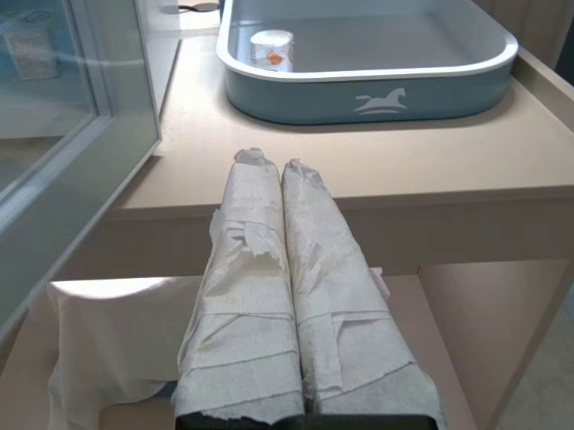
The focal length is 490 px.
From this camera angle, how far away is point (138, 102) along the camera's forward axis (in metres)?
0.456

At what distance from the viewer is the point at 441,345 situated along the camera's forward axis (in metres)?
0.926

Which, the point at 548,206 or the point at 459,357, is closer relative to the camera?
the point at 548,206

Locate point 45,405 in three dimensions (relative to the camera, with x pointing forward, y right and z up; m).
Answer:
(0.809, -0.416, -0.328)

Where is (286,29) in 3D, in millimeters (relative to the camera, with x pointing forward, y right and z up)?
(773, -4, 292)

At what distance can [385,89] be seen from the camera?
0.534 meters

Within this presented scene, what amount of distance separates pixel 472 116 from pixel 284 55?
22.2 cm

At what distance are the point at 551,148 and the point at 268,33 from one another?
332 mm

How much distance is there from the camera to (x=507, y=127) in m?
0.552

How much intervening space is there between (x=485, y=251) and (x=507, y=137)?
0.121 meters

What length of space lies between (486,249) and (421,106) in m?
0.166

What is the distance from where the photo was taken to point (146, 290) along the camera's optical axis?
0.699 meters

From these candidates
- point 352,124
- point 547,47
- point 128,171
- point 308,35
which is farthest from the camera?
point 547,47

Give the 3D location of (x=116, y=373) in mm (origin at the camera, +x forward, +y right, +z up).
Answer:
(756, -272, -251)

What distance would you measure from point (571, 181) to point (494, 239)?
0.086 metres

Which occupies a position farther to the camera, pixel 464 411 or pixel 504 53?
pixel 464 411

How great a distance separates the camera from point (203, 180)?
476 mm

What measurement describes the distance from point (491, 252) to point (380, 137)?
0.163 metres

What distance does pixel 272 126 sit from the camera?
557 mm

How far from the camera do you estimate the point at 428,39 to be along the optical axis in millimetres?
743

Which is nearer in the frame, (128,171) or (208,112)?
(128,171)

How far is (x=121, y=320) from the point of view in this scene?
0.707m

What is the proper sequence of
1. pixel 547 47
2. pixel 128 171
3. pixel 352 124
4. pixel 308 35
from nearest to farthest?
pixel 128 171 → pixel 352 124 → pixel 308 35 → pixel 547 47
